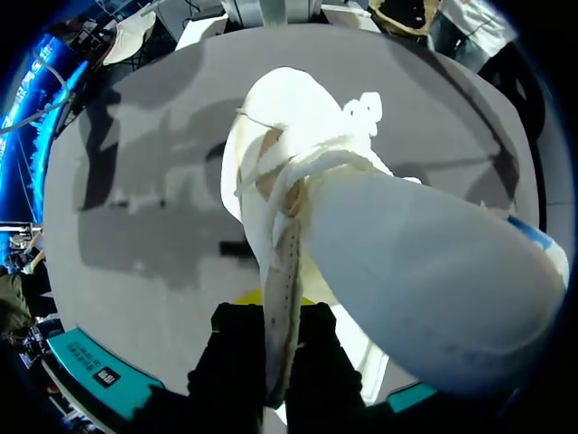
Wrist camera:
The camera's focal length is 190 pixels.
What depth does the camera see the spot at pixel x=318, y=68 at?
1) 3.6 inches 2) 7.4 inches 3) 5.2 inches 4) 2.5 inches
2
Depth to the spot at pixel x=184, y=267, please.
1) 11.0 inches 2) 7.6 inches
2
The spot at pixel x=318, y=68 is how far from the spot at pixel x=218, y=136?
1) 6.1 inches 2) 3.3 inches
1
